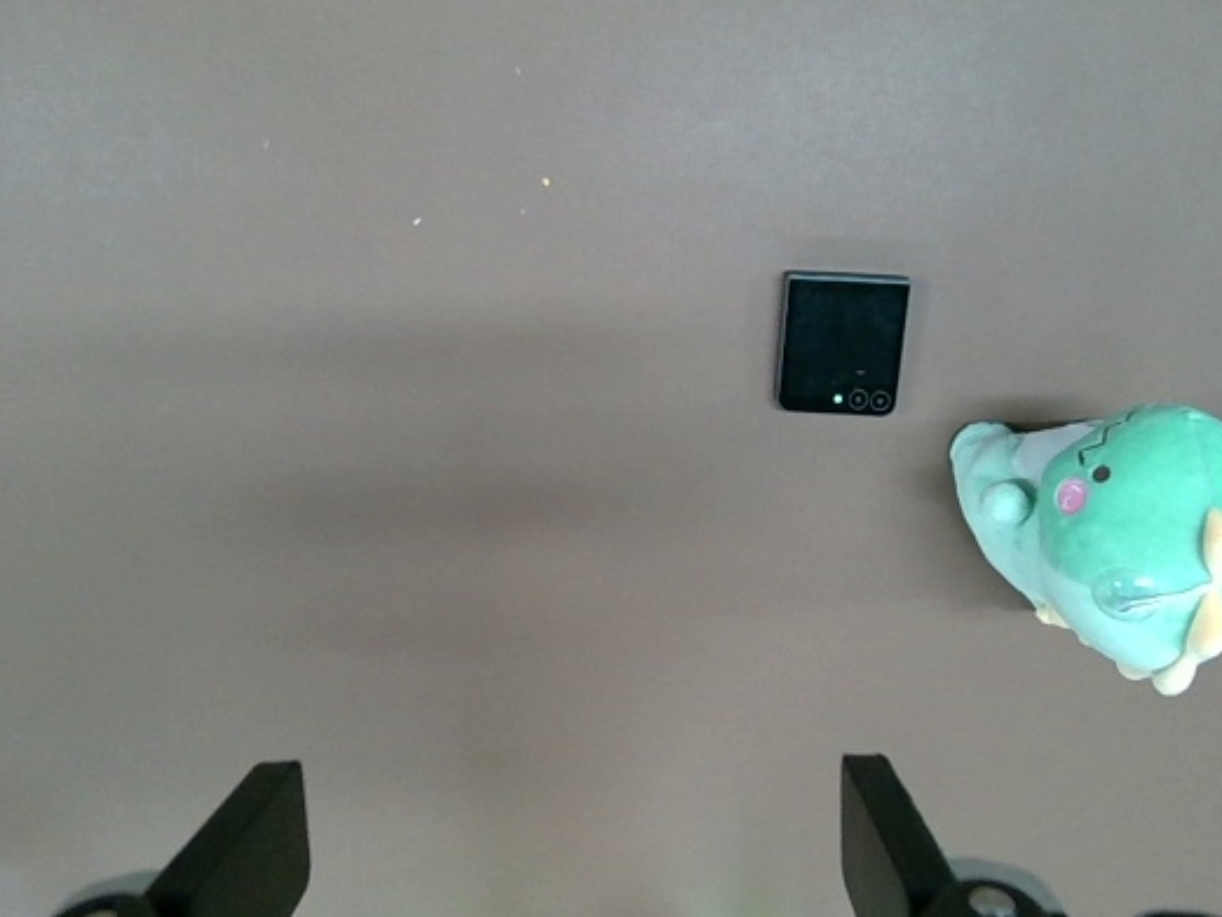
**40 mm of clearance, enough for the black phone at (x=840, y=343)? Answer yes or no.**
no

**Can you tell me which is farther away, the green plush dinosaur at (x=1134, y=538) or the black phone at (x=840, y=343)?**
the black phone

